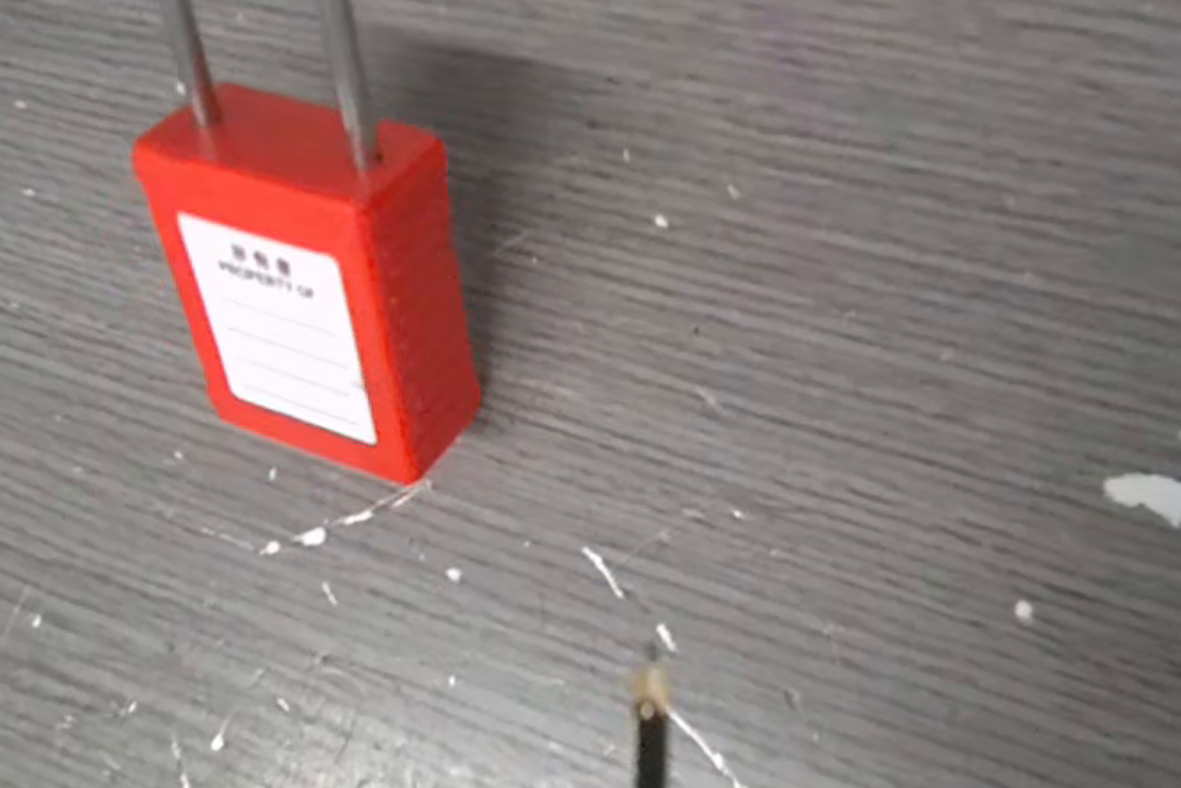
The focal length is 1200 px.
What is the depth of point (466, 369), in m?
0.181
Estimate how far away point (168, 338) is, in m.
0.210
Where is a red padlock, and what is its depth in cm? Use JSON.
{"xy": [297, 194], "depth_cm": 15.1}
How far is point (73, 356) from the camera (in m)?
0.216
